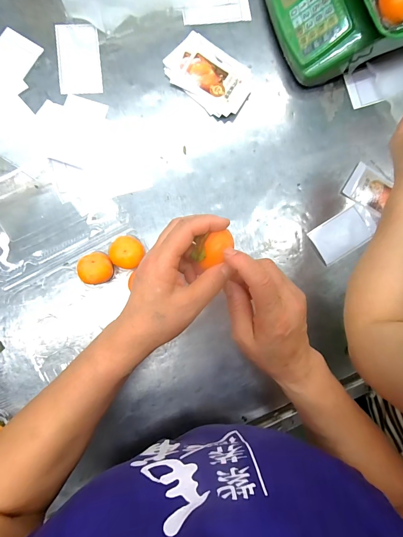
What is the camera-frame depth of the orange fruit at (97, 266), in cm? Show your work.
Edge pixels: (76, 268), (114, 268)
True size parallel to the image plane ≈ 5.8 cm
Size in the image = 114 - 76 = 38 px
Focal length ≈ 280 px
Distance from the camera = focal length * true size / size in the image = 280 * 5.8 / 38 = 42.7 cm
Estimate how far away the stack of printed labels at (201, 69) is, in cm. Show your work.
Edge pixels: (174, 49), (243, 104)
True size parallel to the image plane ≈ 15.4 cm
Size in the image = sqrt((243 - 174)^2 + (104 - 49)^2) = 88 px
Distance from the camera = focal length * true size / size in the image = 280 * 15.4 / 88 = 49.0 cm
